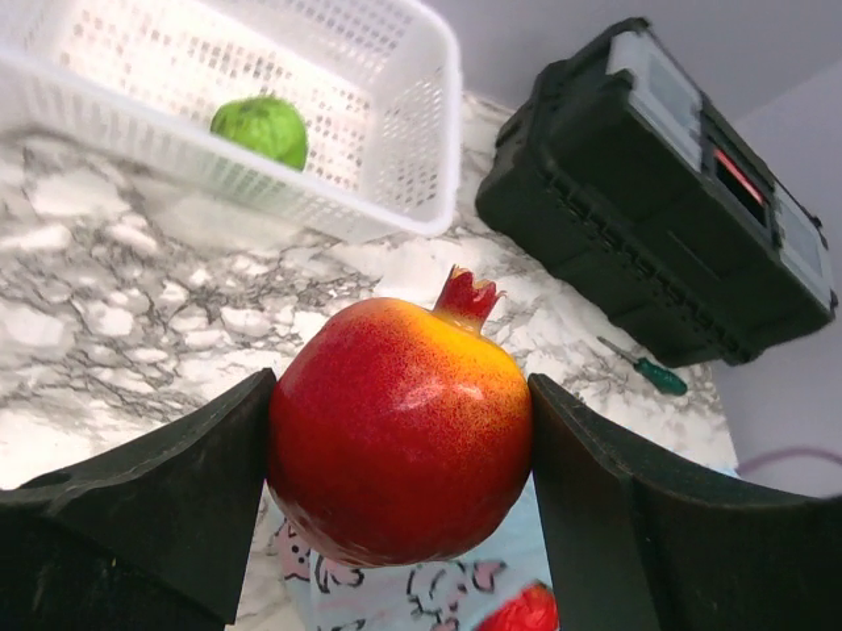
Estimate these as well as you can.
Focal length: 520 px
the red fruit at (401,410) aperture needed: 6.7 cm
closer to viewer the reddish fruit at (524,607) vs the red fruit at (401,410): the red fruit
